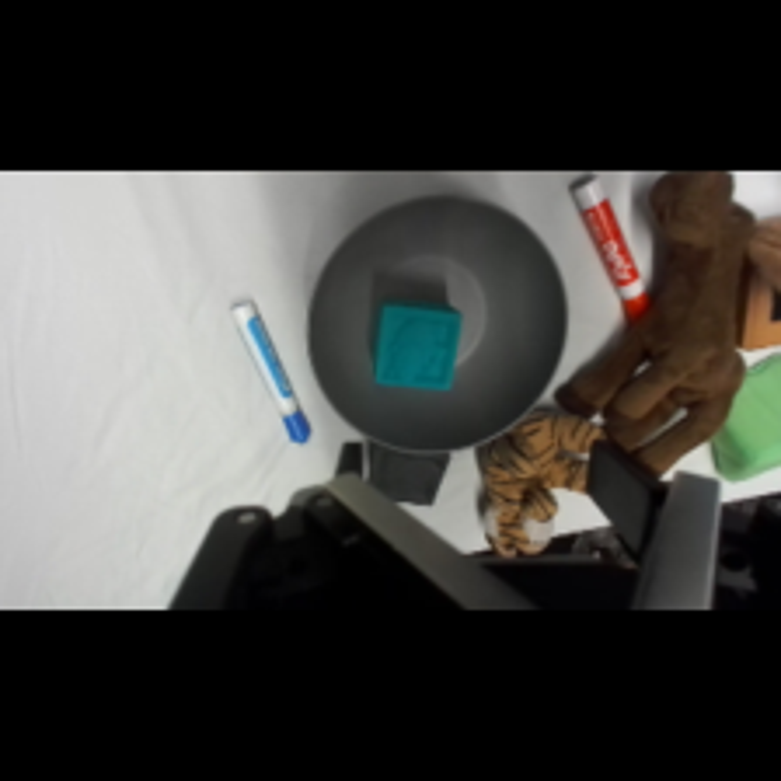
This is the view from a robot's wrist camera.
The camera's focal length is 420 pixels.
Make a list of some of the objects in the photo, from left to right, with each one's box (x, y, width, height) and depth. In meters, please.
blue marker: [234, 303, 76, 140]; 0.316 m
dark gray bowl: [310, 199, 258, 254]; 0.311 m
teal cube block: [377, 303, 83, 87]; 0.297 m
tiger plush toy: [478, 411, 125, 147]; 0.349 m
brown plush toy: [558, 171, 195, 303]; 0.310 m
red marker: [572, 174, 80, 147]; 0.297 m
green plastic container: [711, 356, 70, 125]; 0.353 m

